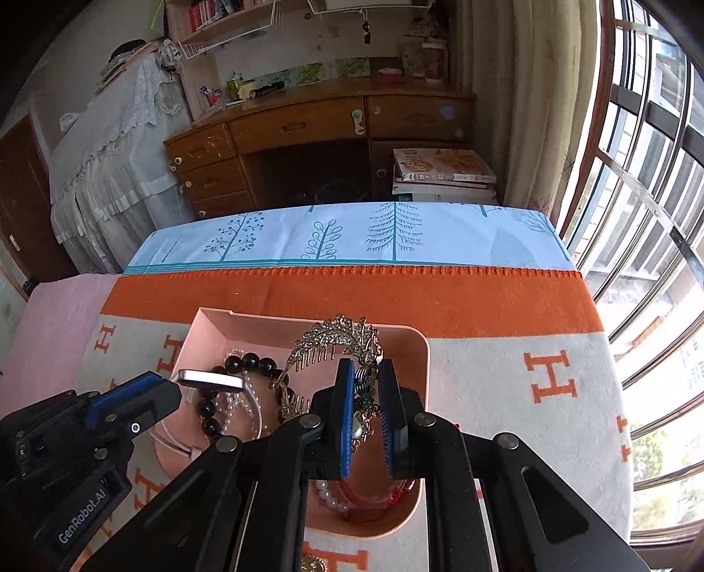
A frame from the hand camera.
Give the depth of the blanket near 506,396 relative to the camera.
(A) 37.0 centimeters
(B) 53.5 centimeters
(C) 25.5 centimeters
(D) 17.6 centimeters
(D)
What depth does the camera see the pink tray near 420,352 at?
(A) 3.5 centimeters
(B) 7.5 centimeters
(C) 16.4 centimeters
(C)
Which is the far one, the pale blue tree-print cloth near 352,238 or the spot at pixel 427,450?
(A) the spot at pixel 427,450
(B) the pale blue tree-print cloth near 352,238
(B)
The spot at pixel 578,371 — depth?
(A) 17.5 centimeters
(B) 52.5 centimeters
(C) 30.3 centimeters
(A)
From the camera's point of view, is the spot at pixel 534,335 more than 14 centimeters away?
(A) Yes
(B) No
(A)
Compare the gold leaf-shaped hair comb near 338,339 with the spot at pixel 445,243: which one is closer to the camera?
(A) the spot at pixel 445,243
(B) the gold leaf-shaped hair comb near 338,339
(B)
